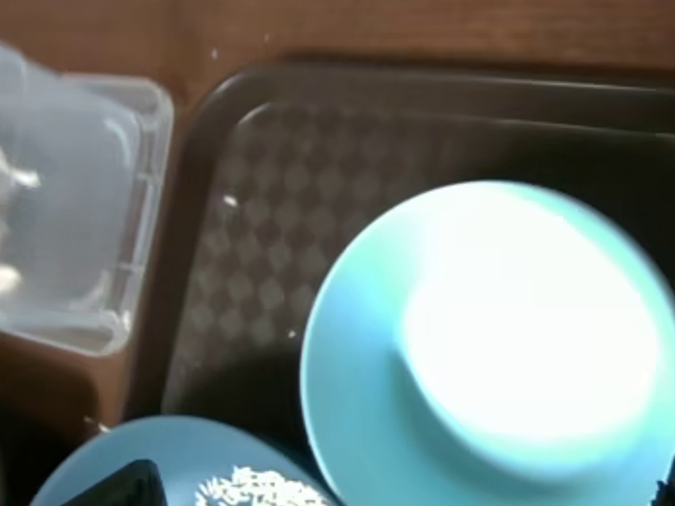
From where the picture was taken, the point at [339, 402] is about 9 inches away.
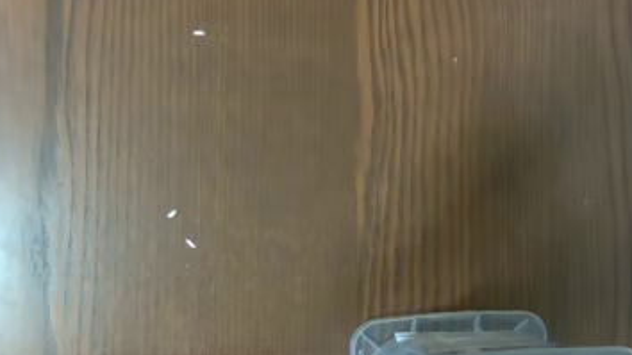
From where the picture was taken, the point at [523, 177] is about 17 inches away.
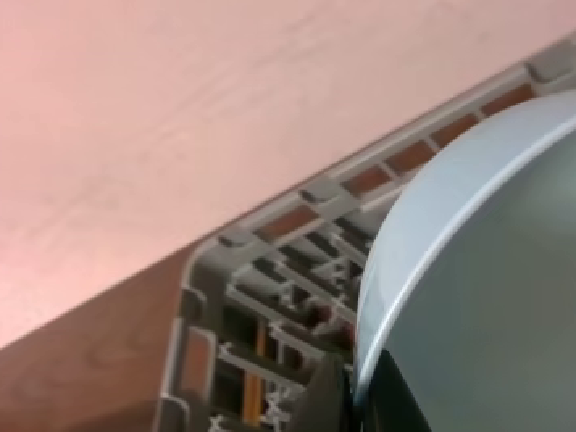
From where the picture was taken, the point at [300, 423] is about 3 inches away.
